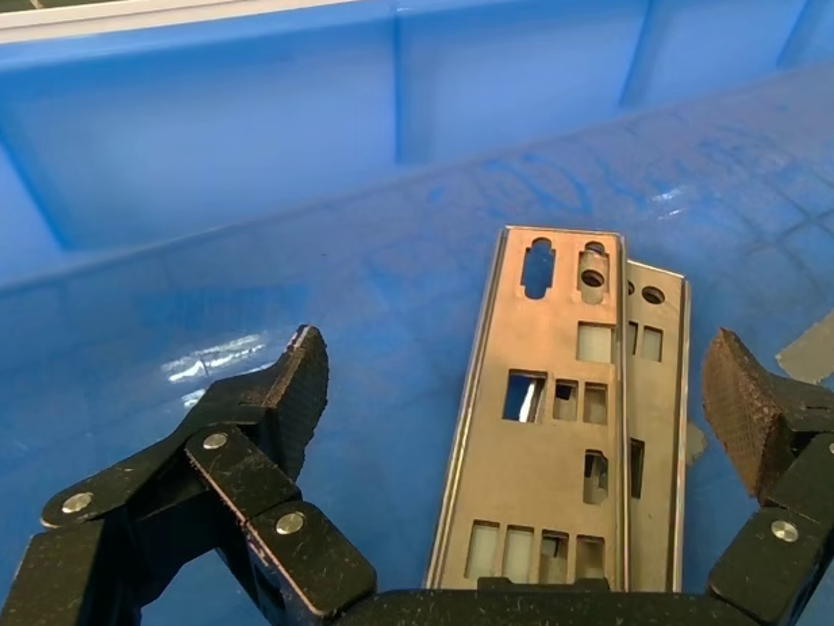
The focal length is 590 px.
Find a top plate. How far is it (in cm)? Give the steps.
Pixel: (546, 430)
Opposite edges: (463, 407), (622, 408)
Apparent span = sqrt((622 - 463)^2 + (408 - 407)^2) = 159 px
Actual span ≈ 5.2 cm
Distance from the camera = focal length * actual span / apparent span = 590 * 5.2 / 159 = 19.3 cm
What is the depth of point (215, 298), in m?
0.233
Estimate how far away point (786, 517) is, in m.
0.089
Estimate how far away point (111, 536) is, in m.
0.090
